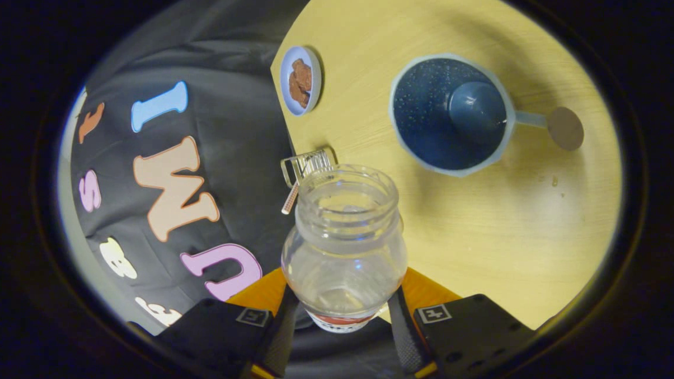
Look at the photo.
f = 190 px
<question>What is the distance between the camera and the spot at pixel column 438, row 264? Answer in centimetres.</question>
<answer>27.6 cm.</answer>
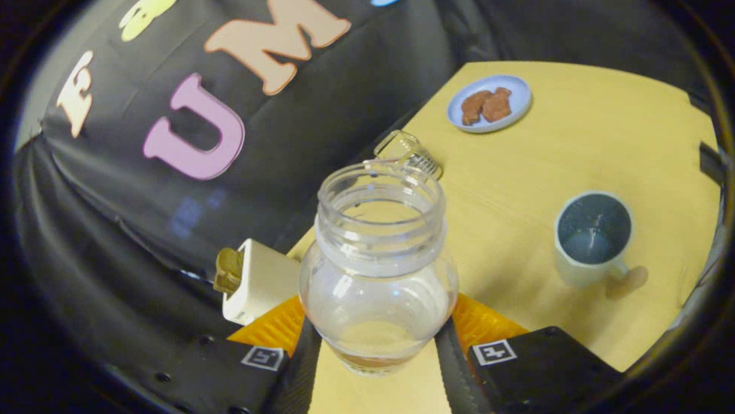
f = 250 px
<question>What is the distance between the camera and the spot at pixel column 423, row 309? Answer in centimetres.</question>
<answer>9.0 cm.</answer>
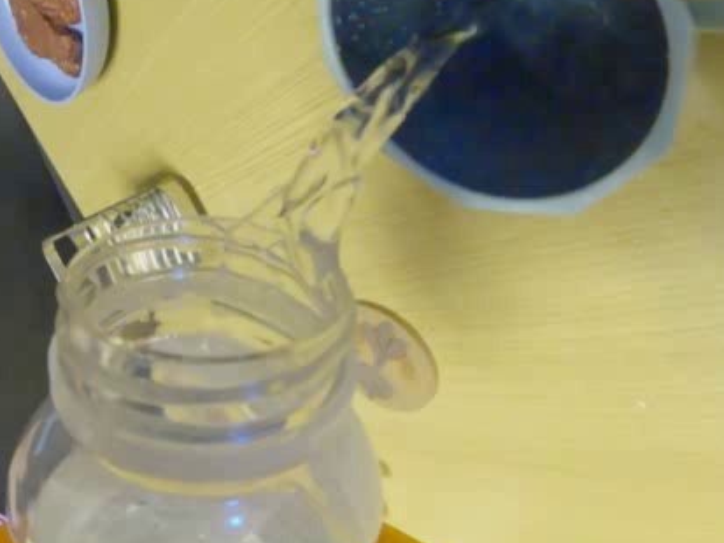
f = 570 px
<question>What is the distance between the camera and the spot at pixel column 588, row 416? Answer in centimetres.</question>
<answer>27.9 cm.</answer>
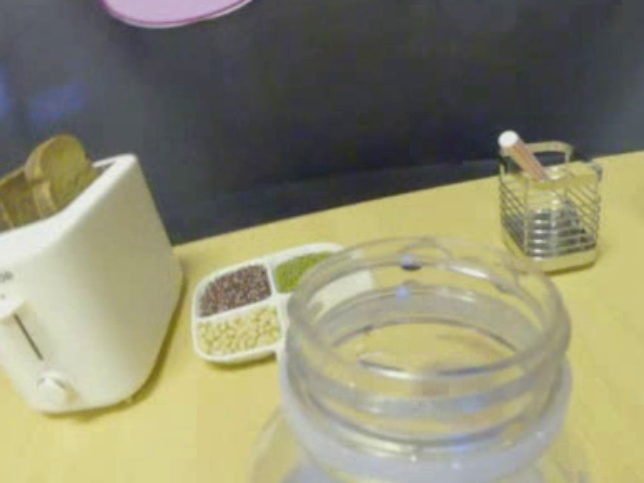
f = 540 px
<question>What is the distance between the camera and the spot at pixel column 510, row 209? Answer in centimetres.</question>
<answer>47.2 cm.</answer>
